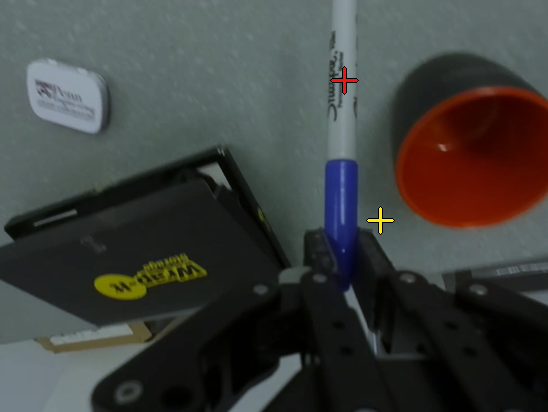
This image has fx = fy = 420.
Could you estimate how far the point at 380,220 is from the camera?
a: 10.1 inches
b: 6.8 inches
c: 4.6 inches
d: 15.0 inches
d
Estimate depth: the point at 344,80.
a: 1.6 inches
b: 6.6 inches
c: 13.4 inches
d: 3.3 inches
b
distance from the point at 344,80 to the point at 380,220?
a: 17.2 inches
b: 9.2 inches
b
